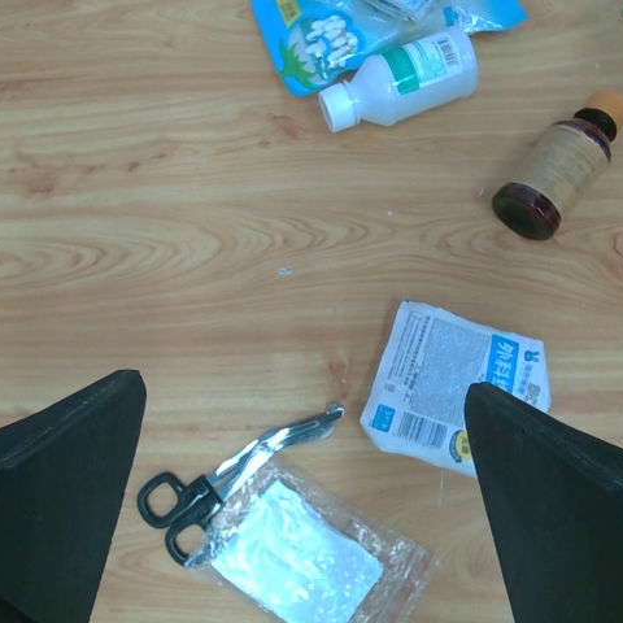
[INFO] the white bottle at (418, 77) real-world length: 0.102 meters.
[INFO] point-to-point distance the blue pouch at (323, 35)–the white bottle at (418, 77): 0.082 meters.
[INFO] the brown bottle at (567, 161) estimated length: 0.106 meters.
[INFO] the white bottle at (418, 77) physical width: 0.042 meters.
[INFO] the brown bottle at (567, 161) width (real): 0.040 meters.
